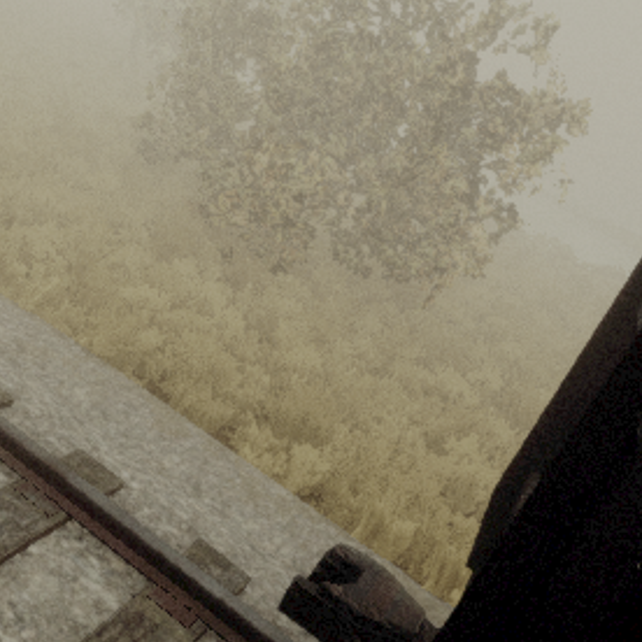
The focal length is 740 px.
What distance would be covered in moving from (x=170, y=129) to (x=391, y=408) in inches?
291

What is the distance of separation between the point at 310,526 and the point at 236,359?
293cm

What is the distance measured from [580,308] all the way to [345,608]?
57.0ft

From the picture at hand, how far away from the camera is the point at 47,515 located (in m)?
4.28

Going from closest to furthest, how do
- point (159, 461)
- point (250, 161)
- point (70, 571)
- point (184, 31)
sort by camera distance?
point (70, 571) → point (159, 461) → point (250, 161) → point (184, 31)

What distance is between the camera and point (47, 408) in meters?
5.31

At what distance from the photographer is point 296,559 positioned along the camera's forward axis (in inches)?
209

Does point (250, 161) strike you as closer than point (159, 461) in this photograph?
No

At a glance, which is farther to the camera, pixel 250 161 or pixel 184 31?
pixel 184 31

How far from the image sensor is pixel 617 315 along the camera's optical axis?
3168 millimetres

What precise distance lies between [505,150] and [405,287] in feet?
10.1

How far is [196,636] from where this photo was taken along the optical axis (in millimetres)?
4021

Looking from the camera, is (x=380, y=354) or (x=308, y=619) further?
(x=380, y=354)

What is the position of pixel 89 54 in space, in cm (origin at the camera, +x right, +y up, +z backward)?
(-731, 836, -2253)

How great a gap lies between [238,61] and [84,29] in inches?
757

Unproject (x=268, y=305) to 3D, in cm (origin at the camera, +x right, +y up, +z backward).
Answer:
(-74, 21, -996)

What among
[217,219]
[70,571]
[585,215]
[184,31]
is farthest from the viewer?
[585,215]

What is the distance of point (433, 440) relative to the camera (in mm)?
8845

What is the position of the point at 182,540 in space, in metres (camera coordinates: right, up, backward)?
(-0.90, -1.40, -4.70)

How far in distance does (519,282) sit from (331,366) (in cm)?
1006

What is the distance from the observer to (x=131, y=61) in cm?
2438

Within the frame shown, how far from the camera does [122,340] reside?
7045 mm

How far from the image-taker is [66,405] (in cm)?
563
